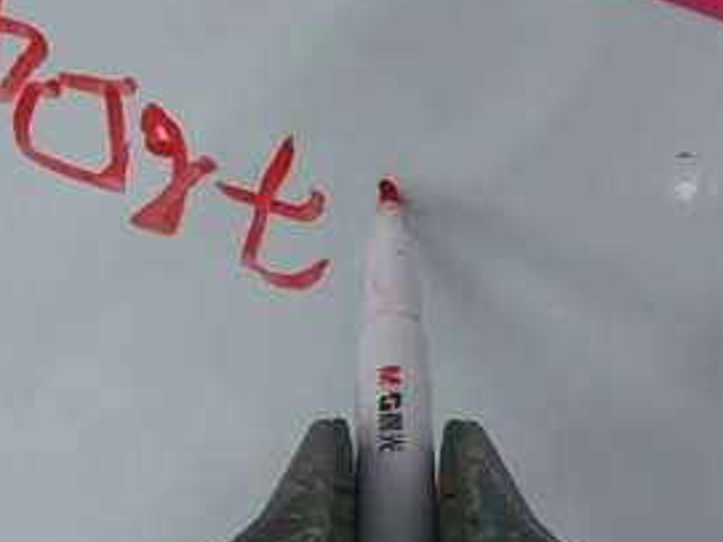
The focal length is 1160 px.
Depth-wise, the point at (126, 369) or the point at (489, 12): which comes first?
The point at (489, 12).

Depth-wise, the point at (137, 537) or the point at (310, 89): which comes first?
The point at (310, 89).

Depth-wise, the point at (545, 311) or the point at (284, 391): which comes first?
The point at (545, 311).

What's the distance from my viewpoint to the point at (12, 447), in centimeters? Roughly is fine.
26 cm.

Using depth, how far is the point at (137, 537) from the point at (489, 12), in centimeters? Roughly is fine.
16 cm.

